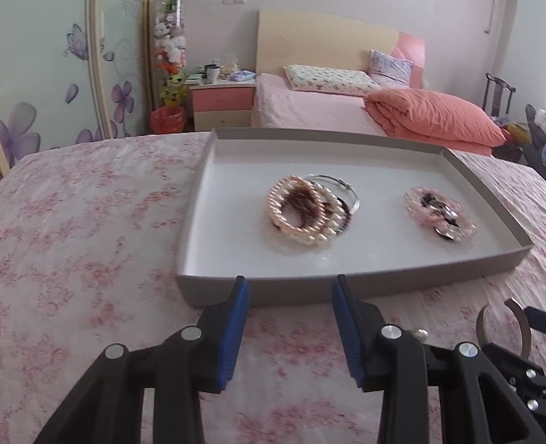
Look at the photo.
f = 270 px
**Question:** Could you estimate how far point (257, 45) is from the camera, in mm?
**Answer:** 1692 millimetres

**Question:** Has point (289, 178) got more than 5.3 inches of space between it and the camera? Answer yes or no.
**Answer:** yes

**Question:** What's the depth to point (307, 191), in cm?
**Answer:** 24.0 centimetres

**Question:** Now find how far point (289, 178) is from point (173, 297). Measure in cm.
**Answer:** 14.7 centimetres

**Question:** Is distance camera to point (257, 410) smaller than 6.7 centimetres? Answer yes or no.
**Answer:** no

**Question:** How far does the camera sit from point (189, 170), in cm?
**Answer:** 28.5 centimetres

